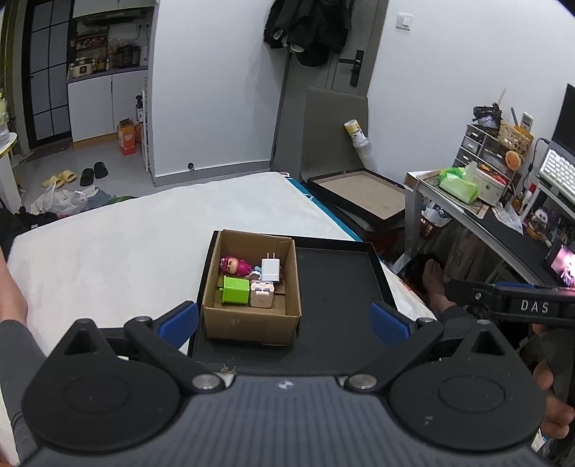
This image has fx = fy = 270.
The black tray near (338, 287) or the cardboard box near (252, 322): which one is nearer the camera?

The cardboard box

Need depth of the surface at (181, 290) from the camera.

0.519 metres

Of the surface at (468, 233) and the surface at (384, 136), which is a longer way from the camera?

The surface at (384, 136)

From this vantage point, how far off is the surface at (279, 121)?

1.844 metres

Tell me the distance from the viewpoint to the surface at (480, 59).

0.621 metres

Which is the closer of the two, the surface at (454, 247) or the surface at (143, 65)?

The surface at (454, 247)

